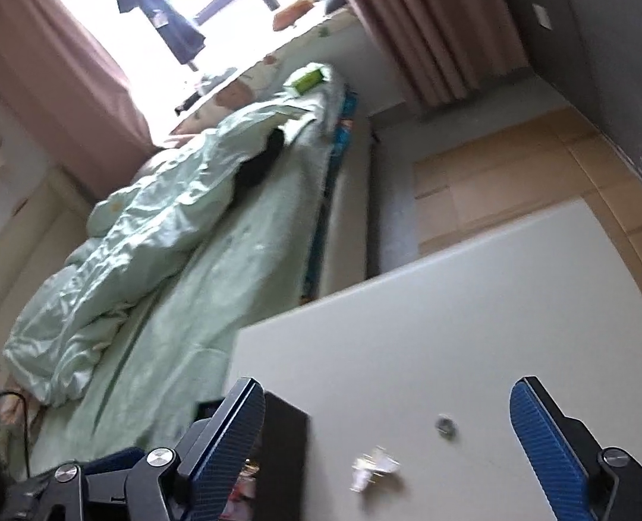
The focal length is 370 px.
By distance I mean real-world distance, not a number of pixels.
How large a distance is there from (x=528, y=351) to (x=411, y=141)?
140.7 centimetres

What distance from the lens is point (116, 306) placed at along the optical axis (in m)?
0.865

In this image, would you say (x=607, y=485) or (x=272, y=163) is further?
(x=272, y=163)

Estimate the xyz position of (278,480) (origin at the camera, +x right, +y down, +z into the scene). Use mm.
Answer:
(-40, 169, 248)

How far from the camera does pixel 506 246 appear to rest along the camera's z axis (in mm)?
299

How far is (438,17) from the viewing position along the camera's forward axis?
1.174 metres

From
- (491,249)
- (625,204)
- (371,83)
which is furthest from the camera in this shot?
(371,83)

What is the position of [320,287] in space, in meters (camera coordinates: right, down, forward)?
(-0.001, 0.053, 0.728)

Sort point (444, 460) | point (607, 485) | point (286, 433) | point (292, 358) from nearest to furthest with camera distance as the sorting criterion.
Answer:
point (607, 485) < point (444, 460) < point (286, 433) < point (292, 358)

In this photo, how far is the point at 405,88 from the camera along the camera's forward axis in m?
1.437

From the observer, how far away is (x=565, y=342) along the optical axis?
210 mm

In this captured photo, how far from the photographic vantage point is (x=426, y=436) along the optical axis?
23.5cm

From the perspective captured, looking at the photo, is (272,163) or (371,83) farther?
(371,83)

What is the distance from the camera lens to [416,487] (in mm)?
212

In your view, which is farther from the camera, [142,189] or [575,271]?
[142,189]

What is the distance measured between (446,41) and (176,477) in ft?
5.277

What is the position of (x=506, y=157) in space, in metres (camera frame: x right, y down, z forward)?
(0.588, -0.348, 1.053)

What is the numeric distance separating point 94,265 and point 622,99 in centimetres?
169.8

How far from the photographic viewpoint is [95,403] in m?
0.666

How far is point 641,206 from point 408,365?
802 mm

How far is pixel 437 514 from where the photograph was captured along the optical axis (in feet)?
0.622

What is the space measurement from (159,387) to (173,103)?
2336 mm

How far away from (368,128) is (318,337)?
1335 millimetres
